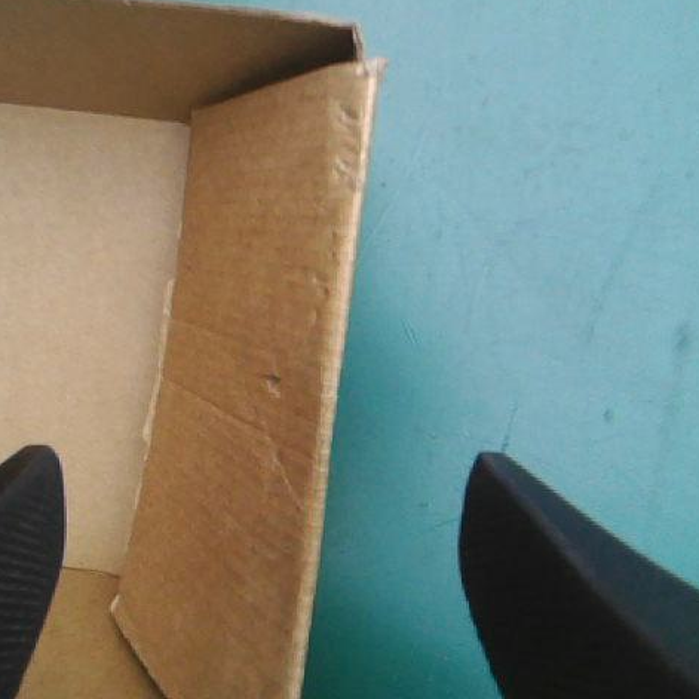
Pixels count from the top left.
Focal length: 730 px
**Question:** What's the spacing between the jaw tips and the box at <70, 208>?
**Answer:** 19.1cm

